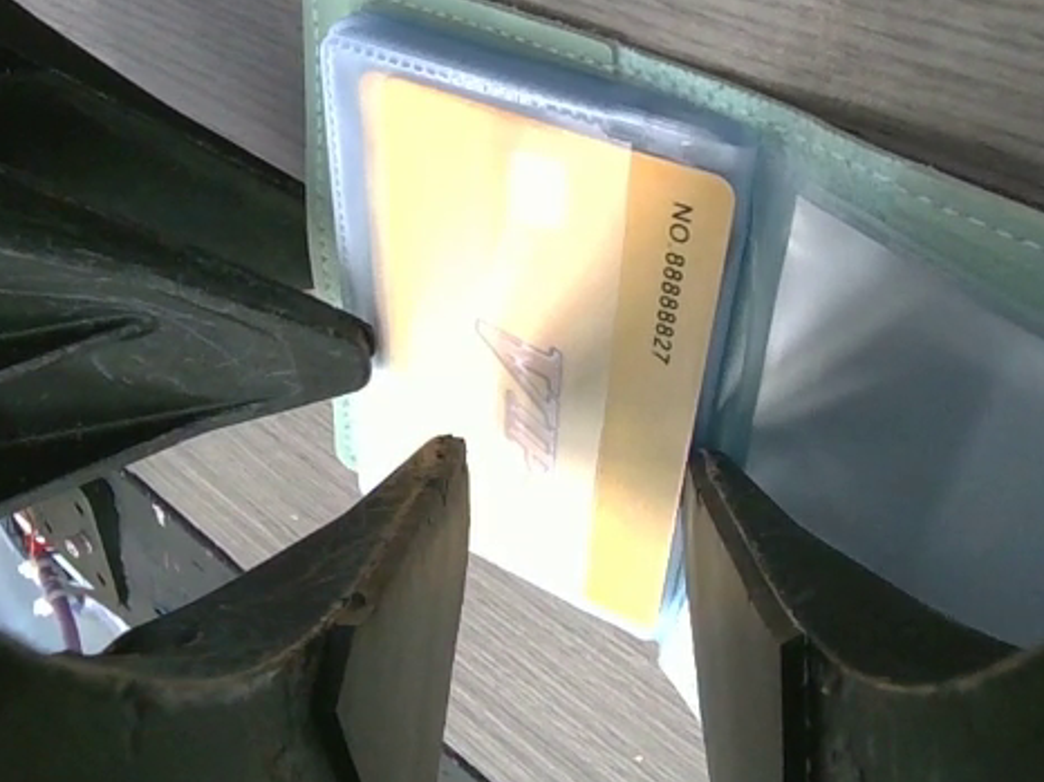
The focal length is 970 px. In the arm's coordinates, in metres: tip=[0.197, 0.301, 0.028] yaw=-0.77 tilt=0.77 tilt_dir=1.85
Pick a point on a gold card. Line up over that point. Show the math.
Gold card: at (534, 287)
Going straight down, the gripper lands at: (590, 454)
Gap right in the image ≈ -0.009 m
Gap up in the image ≈ 0.028 m
Image right, in the arm's axes = (cos(yaw), sin(yaw)) = (cos(-0.77), sin(-0.77)) = (0.718, -0.696)
Image up, in the arm's axes = (-sin(yaw), cos(yaw)) = (0.696, 0.718)
Move = gap right × image right + gap up × image up = -0.009 × (0.718, -0.696) + 0.028 × (0.696, 0.718) = (0.013, 0.026) m
Goal = tip + move = (0.197, 0.301) + (0.013, 0.026) = (0.210, 0.327) m
Length of the move = √(0.013² + 0.026²) = 0.029 m
Lined up before the move (within 0.02 m)? 0.029 ≥ 0.02, so no
